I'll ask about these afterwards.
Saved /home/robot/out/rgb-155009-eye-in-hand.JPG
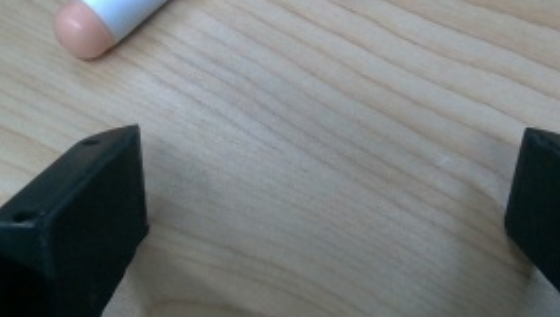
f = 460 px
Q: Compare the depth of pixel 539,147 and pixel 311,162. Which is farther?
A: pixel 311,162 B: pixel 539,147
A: A
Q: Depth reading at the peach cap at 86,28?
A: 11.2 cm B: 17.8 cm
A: A
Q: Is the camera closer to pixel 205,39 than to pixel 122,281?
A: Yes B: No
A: B
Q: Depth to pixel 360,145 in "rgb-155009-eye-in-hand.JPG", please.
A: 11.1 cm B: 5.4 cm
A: A
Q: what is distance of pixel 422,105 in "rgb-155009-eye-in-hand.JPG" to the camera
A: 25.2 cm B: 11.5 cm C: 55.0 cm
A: B
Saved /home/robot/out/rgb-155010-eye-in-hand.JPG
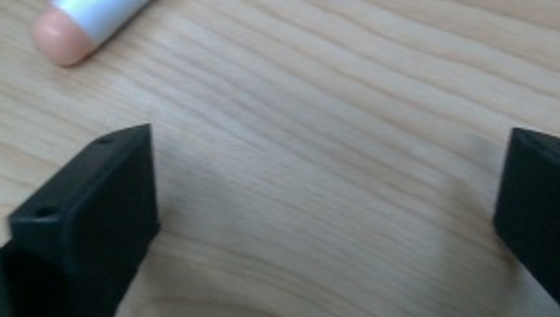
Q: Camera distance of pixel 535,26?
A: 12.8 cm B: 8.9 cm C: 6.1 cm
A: A
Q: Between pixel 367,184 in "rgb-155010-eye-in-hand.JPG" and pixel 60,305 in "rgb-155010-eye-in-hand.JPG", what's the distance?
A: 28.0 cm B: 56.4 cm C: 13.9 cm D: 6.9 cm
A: D
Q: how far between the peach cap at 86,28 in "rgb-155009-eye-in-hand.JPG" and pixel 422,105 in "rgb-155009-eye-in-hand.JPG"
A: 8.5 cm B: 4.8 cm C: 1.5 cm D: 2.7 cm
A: A
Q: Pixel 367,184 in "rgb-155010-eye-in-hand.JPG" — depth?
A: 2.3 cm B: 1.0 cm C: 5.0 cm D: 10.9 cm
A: D
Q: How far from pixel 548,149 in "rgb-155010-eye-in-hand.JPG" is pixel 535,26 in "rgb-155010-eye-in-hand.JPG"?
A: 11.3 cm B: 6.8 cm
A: B
